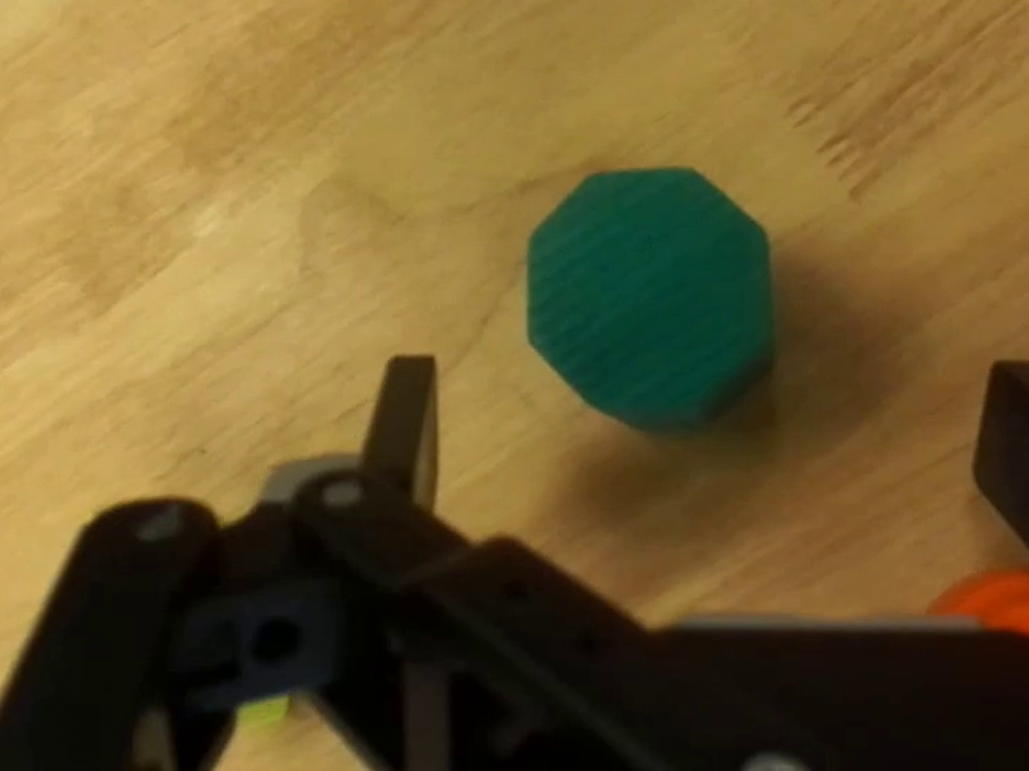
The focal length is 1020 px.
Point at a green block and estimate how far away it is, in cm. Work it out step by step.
Position in the image: (651, 296)
Opposite edges: (569, 385), (739, 205)
Size in the image = √((739 − 569)² + (385 − 205)²) = 248 px
Physical size ≈ 4.0 cm
Depth = focal length × physical size / size in the image = 1020 × 4.0 / 248 = 16.5 cm
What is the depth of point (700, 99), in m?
0.198
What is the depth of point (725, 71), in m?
0.198
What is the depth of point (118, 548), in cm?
10.3
